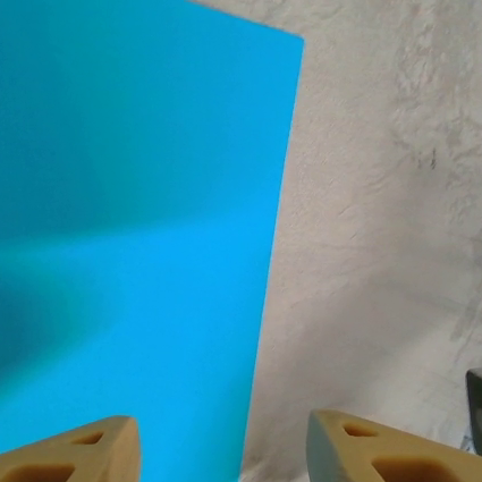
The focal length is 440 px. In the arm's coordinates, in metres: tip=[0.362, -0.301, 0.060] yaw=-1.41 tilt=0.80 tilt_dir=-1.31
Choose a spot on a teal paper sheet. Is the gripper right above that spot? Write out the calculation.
Teal paper sheet: pixel (125, 125)
Spot straight below the gripper: (111, 355)
Error right in the image ≈ 0.009 m
Error up in the image ≈ 0.059 m
Image right, in the arm's axes = (cos(yaw), sin(yaw)) = (cos(-1.41), sin(-1.41)) = (0.160, -0.987)
Image up, in the arm's axes = (-sin(yaw), cos(yaw)) = (0.987, 0.160)
Move = error right × image right + error up × image up = 0.009 × (0.160, -0.987) + 0.059 × (0.987, 0.160) = (0.060, 0.001) m
Target = tip + move = (0.362, -0.301) + (0.060, 0.001) = (0.422, -0.300) m
Length of the move = √(0.060² + 0.001²) = 0.060 m
Lined up (within 0.02 m)? 0.060 ≥ 0.02, so no
